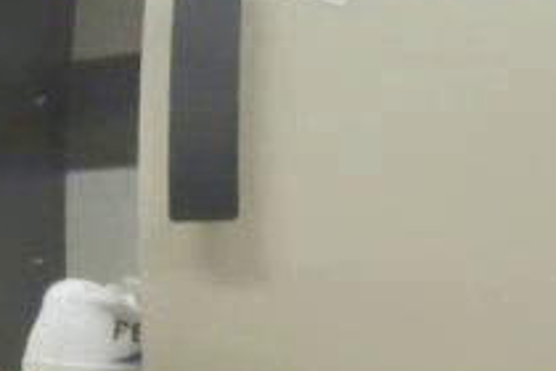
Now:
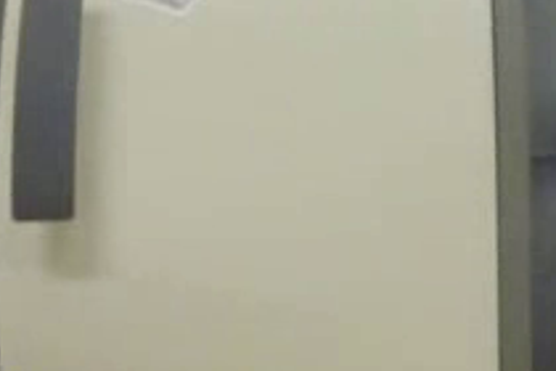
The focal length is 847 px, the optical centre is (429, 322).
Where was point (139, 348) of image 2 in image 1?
[293, 349]
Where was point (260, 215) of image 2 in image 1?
[422, 213]
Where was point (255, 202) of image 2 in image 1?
[417, 199]
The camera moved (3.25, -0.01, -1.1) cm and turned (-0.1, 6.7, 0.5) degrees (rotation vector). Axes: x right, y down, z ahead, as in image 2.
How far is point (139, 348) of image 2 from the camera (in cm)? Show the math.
Same point in image 1: (293, 349)
Lens distortion: too large to triangulate
Depth: about 40.3 cm
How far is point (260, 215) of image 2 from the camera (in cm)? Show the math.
Same point in image 1: (422, 213)
Lens distortion: too large to triangulate
Depth: about 40.9 cm
